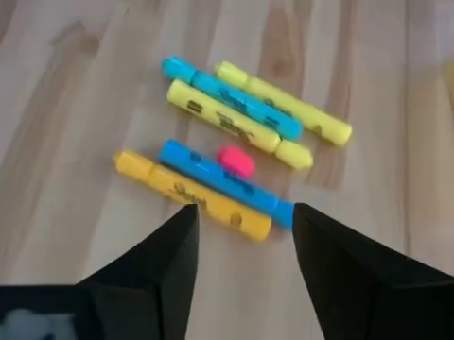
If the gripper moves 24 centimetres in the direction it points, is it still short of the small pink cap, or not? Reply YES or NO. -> NO
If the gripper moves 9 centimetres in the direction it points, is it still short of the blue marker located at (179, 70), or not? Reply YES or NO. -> YES
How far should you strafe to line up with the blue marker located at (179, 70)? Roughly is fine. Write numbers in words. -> left five centimetres
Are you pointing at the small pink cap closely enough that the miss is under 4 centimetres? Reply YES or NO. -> YES
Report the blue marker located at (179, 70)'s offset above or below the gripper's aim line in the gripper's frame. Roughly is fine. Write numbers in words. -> up four centimetres
